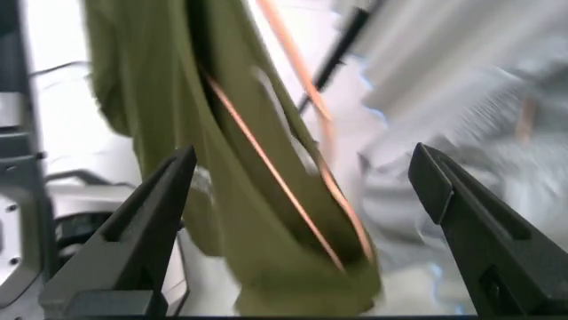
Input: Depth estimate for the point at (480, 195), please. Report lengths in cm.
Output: 10.4 centimetres
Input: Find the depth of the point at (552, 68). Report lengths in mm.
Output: 376 millimetres
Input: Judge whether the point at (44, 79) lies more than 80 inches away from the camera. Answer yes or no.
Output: no
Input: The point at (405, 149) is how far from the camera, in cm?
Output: 68.2 centimetres
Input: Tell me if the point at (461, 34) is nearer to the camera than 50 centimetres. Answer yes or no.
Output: no
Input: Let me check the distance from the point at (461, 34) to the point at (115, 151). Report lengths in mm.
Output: 1423 millimetres
